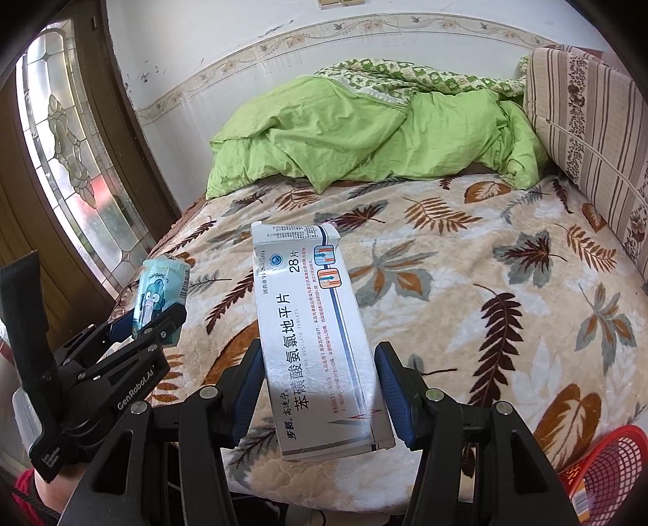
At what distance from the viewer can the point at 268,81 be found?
747mm

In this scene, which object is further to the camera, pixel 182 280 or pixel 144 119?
pixel 144 119

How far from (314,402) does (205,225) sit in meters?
0.697

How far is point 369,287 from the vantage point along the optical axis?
1.155ft

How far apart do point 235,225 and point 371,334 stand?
47.5 cm

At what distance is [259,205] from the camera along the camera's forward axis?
2.142 ft

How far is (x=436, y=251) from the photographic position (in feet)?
1.215

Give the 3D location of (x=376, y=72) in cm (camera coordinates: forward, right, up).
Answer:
(61.0, 19.5, 70.2)

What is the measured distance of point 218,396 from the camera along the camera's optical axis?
74 mm

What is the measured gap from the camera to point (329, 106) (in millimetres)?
561

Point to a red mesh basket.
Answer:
(604,474)

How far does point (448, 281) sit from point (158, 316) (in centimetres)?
34.4

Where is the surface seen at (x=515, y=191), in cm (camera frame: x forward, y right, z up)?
(44.3, 48.3, 21.5)

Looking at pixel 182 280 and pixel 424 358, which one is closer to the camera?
pixel 182 280

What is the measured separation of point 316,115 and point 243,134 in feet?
0.792

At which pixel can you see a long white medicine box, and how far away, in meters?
(312, 332), 0.117 meters

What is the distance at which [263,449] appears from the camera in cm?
21.2

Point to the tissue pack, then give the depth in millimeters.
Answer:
[160,289], 175 millimeters

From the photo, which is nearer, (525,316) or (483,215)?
(525,316)

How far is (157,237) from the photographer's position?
1.004 meters
